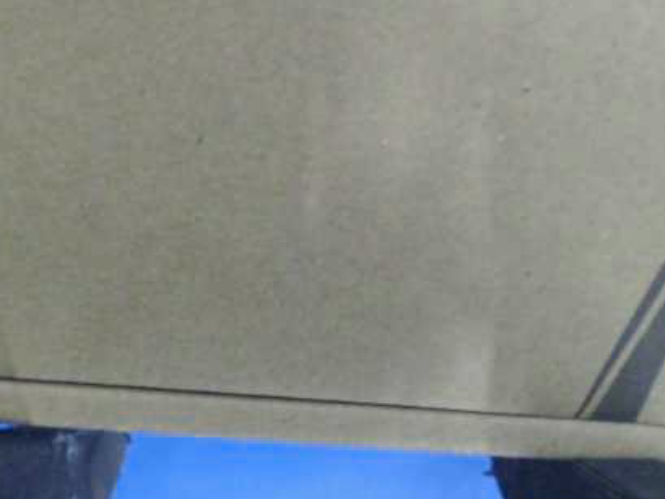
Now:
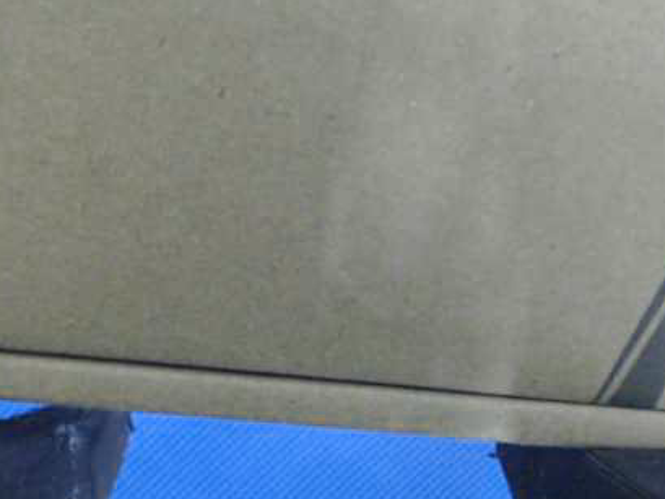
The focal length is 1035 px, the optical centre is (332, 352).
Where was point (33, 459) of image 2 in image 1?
on the gripper
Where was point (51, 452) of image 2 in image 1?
on the gripper
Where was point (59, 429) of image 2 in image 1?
on the gripper
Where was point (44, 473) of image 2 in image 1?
on the gripper
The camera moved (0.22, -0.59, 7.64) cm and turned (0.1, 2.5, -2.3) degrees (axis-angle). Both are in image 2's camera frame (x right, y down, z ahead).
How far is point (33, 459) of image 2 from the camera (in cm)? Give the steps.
In image 1: it moves with the camera, so can't triangulate
Depth: about 12.8 cm
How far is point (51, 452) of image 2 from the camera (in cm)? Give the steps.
In image 1: it moves with the camera, so can't triangulate
Depth: about 13.4 cm
